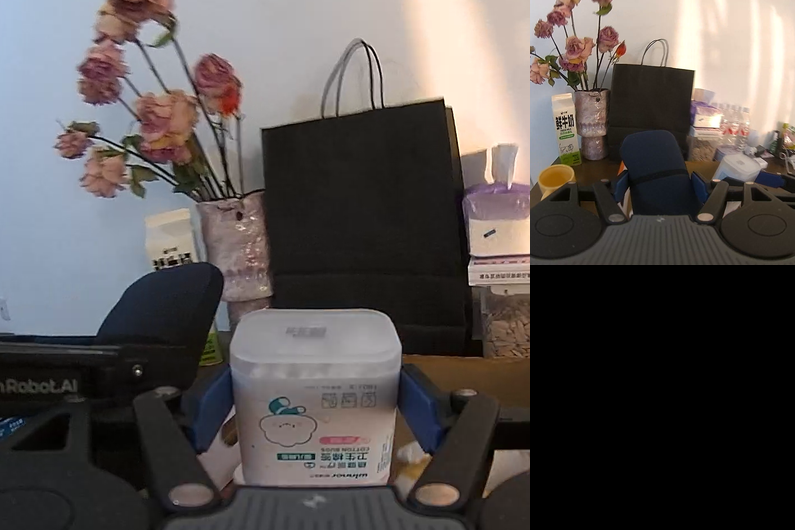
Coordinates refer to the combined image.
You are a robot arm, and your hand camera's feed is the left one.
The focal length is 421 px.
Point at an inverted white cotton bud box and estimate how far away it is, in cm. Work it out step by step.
Pixel: (315, 391)
Endpoints: (234, 398), (397, 398)
Apparent span = 397 − 234 = 163 px
Actual span ≈ 4.9 cm
Distance = focal length × actual span ÷ apparent span = 421 × 4.9 ÷ 163 = 12.7 cm
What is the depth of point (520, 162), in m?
0.50
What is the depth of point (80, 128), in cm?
58.4
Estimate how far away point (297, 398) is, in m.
0.12
